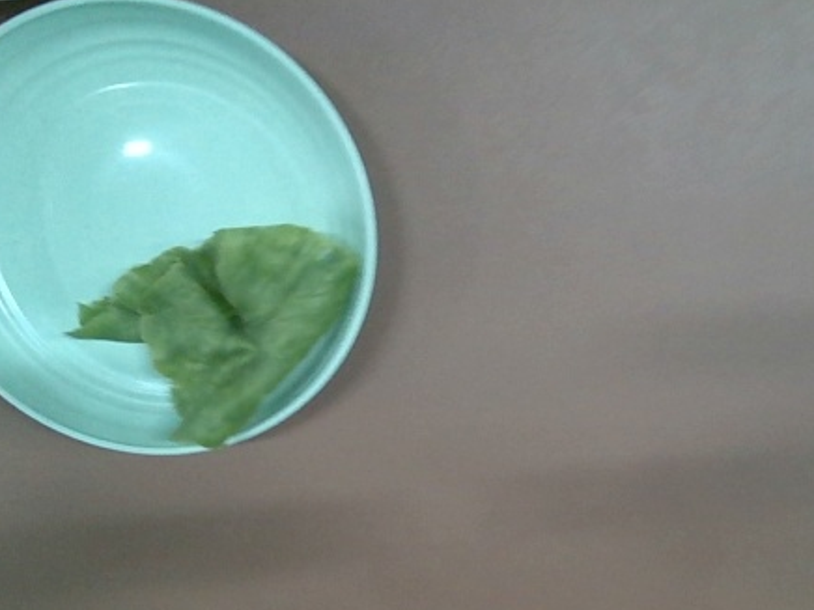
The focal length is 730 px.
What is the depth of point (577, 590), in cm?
39.0
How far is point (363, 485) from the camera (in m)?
0.37
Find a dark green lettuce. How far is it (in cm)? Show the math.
Pixel: (226, 314)
Edges: (169, 250), (291, 372)
Apparent span = √((291 - 169)² + (372 - 250)²) = 173 px
Physical span ≈ 7.6 cm
Distance from the camera = focal length × physical span / apparent span = 730 × 7.6 / 173 = 32.1 cm
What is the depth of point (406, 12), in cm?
31.7
